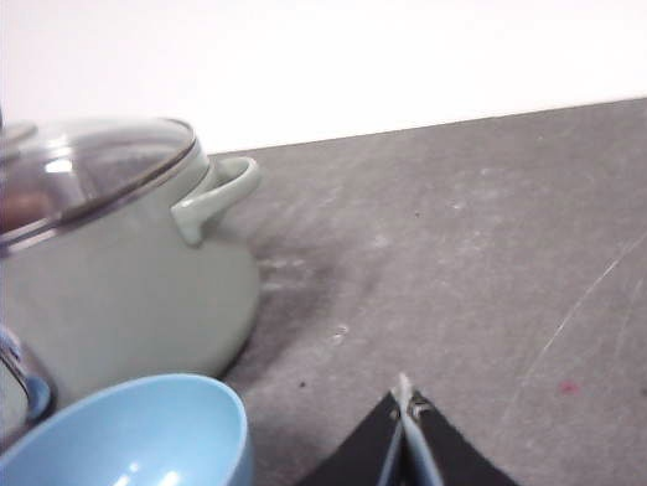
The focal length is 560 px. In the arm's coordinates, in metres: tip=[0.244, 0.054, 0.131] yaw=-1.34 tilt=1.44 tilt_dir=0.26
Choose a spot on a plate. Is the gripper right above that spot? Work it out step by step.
Plate: at (123, 459)
Going straight down, the gripper lands: below the picture
Gap right in the picture ≈ -0.162 m
Gap up in the picture ≈ 0.106 m
Picture right, in the arm's axes = (cos(yaw), sin(yaw)) = (cos(-1.34), sin(-1.34)) = (0.229, -0.973)
Picture up, in the arm's axes = (-sin(yaw), cos(yaw)) = (0.973, 0.229)
Move = gap right × picture right + gap up × picture up = -0.162 × (0.229, -0.973) + 0.106 × (0.973, 0.229) = (0.066, 0.182) m
Target = tip + move = (0.244, 0.054) + (0.066, 0.182) = (0.310, 0.236) m
Distance to move = √(0.066² + 0.182²) = 0.194 m
Lined up (within 0.02 m)? 0.194 ≥ 0.02, so no
